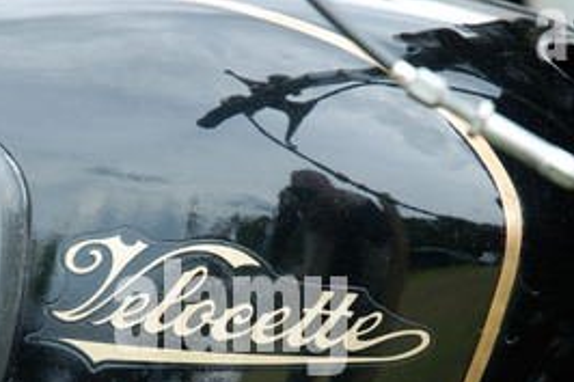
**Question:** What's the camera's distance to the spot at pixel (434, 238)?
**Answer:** It's about 65.2 cm away.

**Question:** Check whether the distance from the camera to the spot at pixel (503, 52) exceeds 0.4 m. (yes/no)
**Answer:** Yes.

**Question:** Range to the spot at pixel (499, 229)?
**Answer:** The camera is 65.5 cm from the spot at pixel (499, 229).

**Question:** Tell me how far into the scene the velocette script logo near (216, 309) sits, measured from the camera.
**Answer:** Around 64.7 cm.

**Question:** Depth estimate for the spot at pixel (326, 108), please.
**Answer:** 65.7 cm from the camera.

